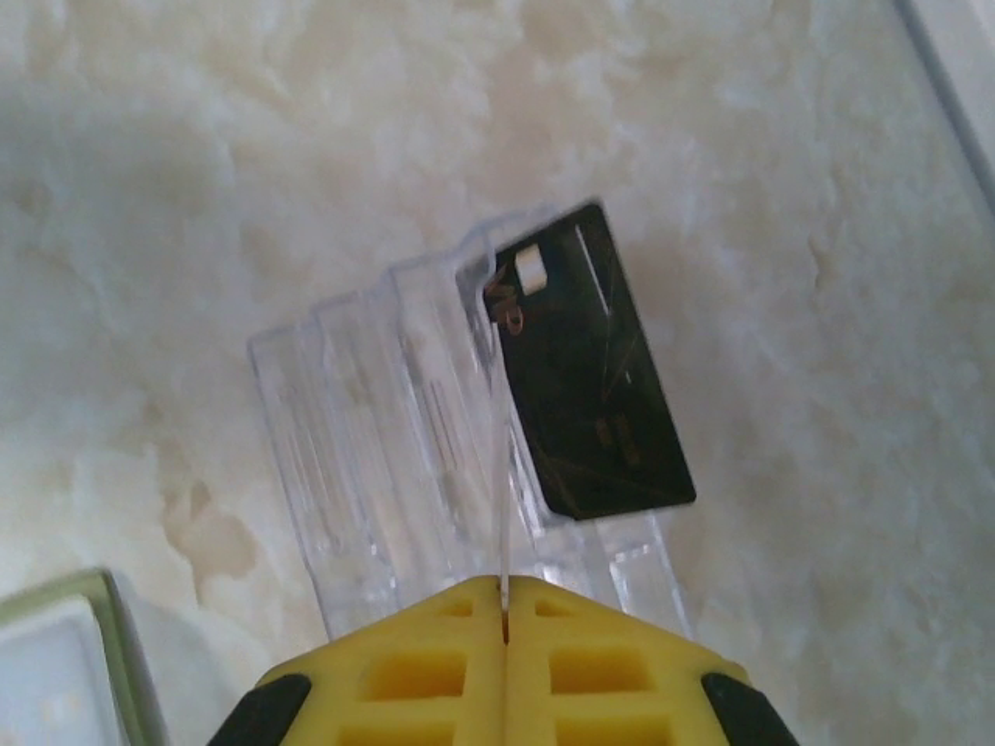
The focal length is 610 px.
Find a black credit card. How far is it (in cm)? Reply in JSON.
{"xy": [594, 389], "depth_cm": 17.0}
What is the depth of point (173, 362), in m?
0.23
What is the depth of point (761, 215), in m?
0.31
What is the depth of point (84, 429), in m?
0.23
